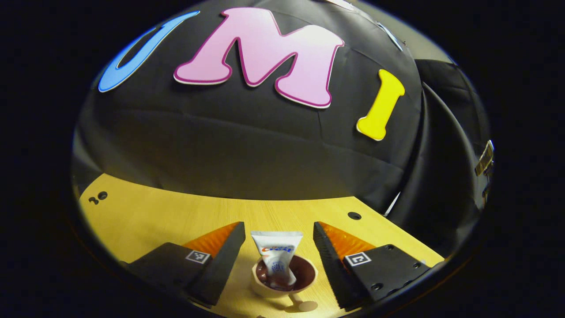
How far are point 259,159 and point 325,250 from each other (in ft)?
0.914

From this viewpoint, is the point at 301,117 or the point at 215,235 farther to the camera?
the point at 301,117

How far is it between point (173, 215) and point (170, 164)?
5.79 inches

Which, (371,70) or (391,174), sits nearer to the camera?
(371,70)

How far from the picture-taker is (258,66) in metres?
0.230

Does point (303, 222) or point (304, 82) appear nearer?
point (304, 82)

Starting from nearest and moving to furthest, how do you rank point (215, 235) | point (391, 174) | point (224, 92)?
point (215, 235), point (224, 92), point (391, 174)

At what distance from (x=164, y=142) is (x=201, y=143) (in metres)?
0.105

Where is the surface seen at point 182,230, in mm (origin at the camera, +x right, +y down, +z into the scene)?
(-221, 168, 215)

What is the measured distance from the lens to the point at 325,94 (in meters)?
0.305

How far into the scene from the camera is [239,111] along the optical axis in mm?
271

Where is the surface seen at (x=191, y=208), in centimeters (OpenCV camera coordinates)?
(-24.3, 13.8, 30.1)

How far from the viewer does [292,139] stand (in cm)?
33.8

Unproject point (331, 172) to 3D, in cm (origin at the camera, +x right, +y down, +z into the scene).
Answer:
(15.3, 3.4, 42.7)

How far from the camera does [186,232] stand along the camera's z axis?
21.8 cm

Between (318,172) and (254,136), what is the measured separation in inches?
8.80

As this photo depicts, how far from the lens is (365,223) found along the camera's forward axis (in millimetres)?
372

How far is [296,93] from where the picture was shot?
28.4 cm

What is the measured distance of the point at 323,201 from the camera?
480 millimetres

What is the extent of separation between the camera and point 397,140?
45.4 centimetres

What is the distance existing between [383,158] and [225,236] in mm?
598

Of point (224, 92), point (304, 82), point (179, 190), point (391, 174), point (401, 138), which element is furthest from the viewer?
point (391, 174)

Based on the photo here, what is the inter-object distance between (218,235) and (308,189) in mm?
358
